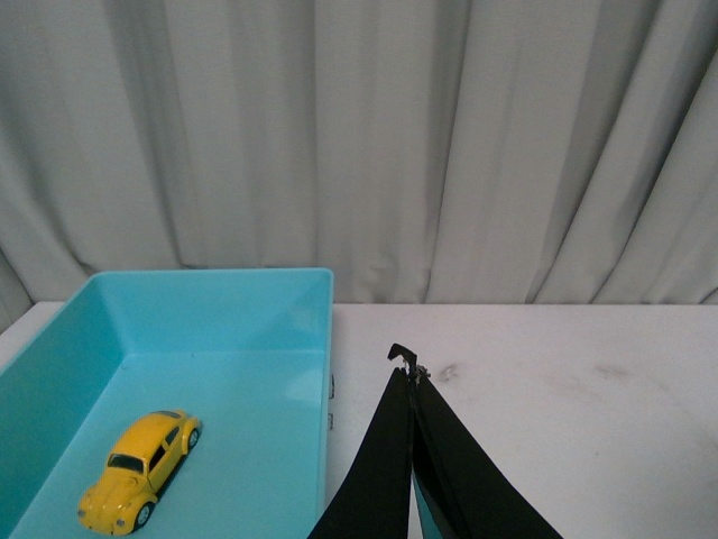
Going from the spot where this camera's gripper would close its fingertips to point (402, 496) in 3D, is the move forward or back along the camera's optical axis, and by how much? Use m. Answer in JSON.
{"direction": "back", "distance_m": 0.038}

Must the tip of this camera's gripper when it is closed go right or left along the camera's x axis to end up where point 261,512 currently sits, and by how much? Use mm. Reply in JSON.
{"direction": "left", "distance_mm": 82}

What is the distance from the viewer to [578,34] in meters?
0.39

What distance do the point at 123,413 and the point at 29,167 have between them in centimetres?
27.4

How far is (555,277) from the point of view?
1.839 feet

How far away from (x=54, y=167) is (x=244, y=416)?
32.9 cm

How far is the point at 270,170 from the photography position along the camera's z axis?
472mm

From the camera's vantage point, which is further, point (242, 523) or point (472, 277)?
point (472, 277)

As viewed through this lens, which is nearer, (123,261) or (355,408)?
(355,408)

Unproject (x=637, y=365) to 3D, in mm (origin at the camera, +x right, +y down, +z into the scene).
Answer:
(309, 99, 492)

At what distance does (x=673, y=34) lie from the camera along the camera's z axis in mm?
388

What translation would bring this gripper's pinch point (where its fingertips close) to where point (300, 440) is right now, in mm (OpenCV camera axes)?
(-61, 124, 294)

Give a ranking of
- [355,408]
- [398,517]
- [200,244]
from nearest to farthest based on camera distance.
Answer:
[398,517], [355,408], [200,244]

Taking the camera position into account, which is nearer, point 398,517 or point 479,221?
point 398,517

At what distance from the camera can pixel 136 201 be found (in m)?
0.48

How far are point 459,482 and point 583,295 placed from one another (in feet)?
1.94

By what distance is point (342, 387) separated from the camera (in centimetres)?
45.6

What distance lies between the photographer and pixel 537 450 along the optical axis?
0.40 meters

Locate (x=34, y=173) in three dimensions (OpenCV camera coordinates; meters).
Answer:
(-0.342, -0.108, 0.467)

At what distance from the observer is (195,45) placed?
0.40m

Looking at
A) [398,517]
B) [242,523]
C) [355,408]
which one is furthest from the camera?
[355,408]

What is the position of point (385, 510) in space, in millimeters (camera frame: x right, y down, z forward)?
(4, 32, 61)

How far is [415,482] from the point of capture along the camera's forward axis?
3.32 inches

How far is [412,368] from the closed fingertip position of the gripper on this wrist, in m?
0.003

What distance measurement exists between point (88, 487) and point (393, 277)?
0.37 m

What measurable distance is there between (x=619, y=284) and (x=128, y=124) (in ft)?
1.95

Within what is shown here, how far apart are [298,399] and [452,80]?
344 millimetres
